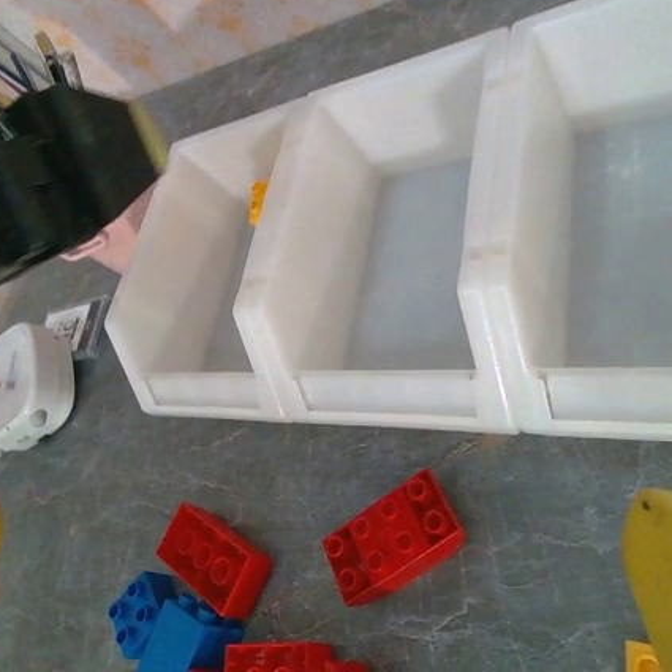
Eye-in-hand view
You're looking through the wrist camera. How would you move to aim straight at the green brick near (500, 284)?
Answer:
No green brick visible
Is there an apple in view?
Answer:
No
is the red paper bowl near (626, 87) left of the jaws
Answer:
Not in frame
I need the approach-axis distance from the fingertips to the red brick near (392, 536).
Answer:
12.7cm
